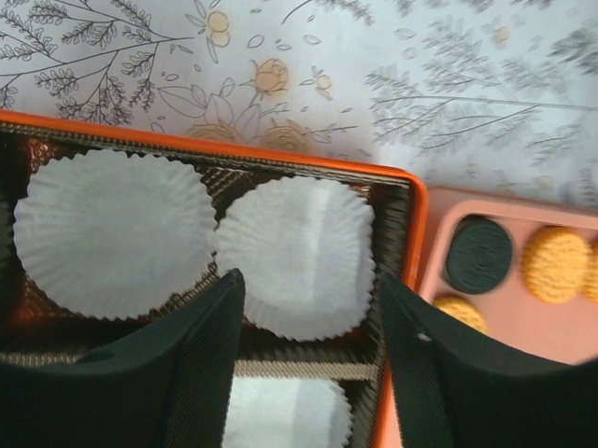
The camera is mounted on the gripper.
Query: Please report the distance between the lens and the surface at (348, 133).
Result: approximately 23.5 centimeters
Query: So which is further, the surface at (224, 257) or the surface at (531, 397)?
Result: the surface at (224, 257)
Query: The surface at (304, 28) — depth?
Result: approximately 22.1 centimeters
Query: So is the surface at (372, 368) further from the camera than 40 centimeters, would you say?
Result: no
Query: For this image, determine the depth of the surface at (548, 227).
Result: approximately 24.5 centimeters
Query: Estimate the distance between the camera and the surface at (413, 147).
Result: approximately 24.3 centimeters
Query: Between the surface at (413, 147) and the surface at (372, 368), what's the distance?
Result: approximately 13.2 centimeters
